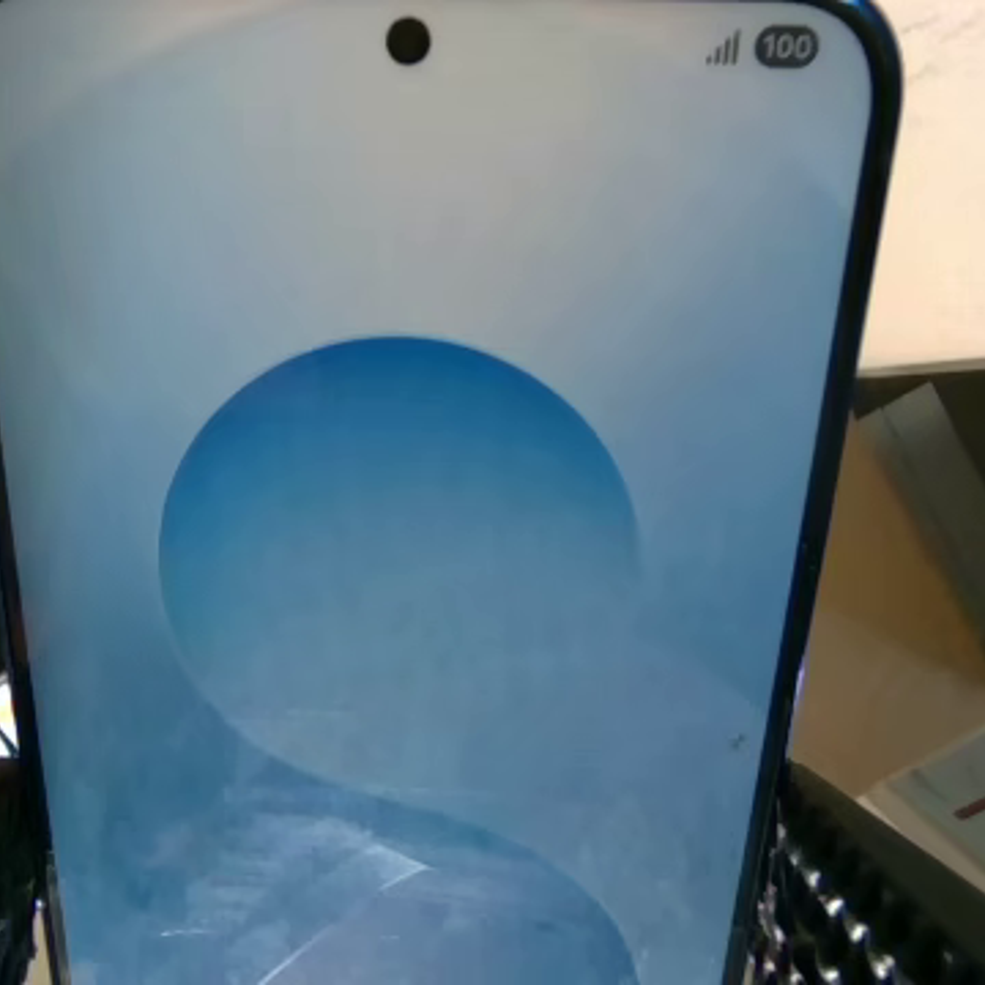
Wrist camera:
(1) I want to touch the phone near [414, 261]. How should I move, in my own frame?
(1) 2 millimeters to the right, 57 millimeters down and 3 millimeters forward
(2) 2 millimeters to the right, 57 millimeters up and 3 millimeters forward
Solution: (2)
